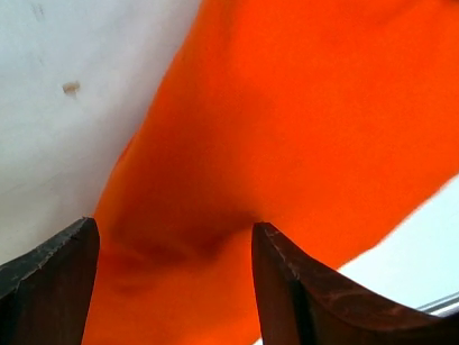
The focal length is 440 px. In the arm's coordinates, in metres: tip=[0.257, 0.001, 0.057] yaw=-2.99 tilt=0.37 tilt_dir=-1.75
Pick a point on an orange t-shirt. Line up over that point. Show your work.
Orange t-shirt: pixel (338, 81)
Where the gripper would land: (172, 226)
Gap right in the picture ~ 0.052 m
Gap up in the picture ~ 0.049 m
Picture right, in the arm's axes = (cos(yaw), sin(yaw)) = (cos(-2.99), sin(-2.99)) = (-0.989, -0.151)
Picture up, in the arm's axes = (-sin(yaw), cos(yaw)) = (0.151, -0.989)
Move = gap right * picture right + gap up * picture up = 0.052 * (-0.989, -0.151) + 0.049 * (0.151, -0.989) = (-0.044, -0.056) m
New position = tip + move = (0.257, 0.001) + (-0.044, -0.056) = (0.213, -0.055) m
Length of the move = sqrt((-0.044)**2 + (-0.056)**2) = 0.071 m
Already lined up (within 0.02 m)? 0.071 >= 0.02, so no
